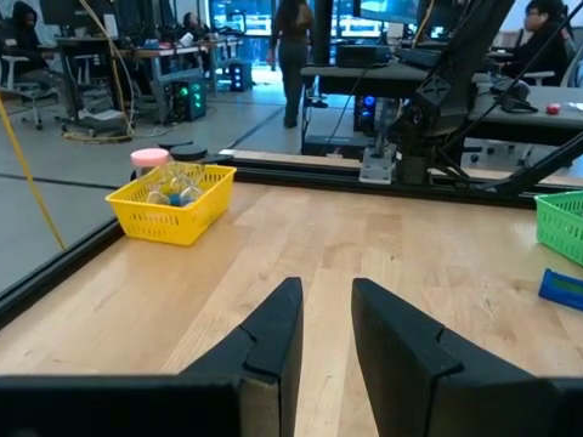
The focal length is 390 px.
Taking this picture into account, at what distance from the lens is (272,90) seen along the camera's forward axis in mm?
5210

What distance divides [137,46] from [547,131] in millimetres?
3991

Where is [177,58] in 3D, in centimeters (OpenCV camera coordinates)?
(-124.3, -174.2, 428.8)

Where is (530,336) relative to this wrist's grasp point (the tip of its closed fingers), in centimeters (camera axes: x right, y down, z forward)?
(19.9, 8.3, 23.1)

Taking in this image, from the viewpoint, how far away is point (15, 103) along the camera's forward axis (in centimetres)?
494.8

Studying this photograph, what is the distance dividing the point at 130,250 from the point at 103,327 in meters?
0.136

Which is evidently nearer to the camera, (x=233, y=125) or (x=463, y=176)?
(x=463, y=176)

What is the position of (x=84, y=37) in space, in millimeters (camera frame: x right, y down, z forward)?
(-1936, -1694, 3644)

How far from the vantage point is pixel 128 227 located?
0.480 meters

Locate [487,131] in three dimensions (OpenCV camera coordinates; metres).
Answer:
(0.438, -0.194, 0.880)

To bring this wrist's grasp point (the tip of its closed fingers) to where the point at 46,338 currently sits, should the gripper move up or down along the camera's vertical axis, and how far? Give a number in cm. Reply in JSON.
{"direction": "down", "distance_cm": 8.2}

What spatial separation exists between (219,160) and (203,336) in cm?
42.8

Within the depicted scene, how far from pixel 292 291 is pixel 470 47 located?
0.537 metres

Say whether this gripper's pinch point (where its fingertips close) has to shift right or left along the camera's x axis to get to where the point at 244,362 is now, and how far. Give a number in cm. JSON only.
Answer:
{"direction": "left", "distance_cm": 1.7}

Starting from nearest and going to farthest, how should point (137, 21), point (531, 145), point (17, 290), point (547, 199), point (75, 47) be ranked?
point (17, 290)
point (547, 199)
point (531, 145)
point (75, 47)
point (137, 21)

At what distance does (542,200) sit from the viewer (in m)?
0.472

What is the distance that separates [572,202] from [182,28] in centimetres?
442.8

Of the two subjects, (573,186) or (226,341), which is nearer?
(226,341)

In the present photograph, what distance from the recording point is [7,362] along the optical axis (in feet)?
1.006

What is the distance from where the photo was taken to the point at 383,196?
0.626 m

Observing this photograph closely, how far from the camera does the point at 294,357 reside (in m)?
0.078

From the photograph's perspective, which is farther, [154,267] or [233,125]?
[233,125]

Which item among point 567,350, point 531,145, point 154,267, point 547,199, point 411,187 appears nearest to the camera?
point 567,350

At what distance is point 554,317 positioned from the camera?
36.4cm

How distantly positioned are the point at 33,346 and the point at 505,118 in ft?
3.038

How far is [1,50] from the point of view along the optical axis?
3.824 metres

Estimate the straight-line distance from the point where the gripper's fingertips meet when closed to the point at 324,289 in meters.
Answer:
0.299
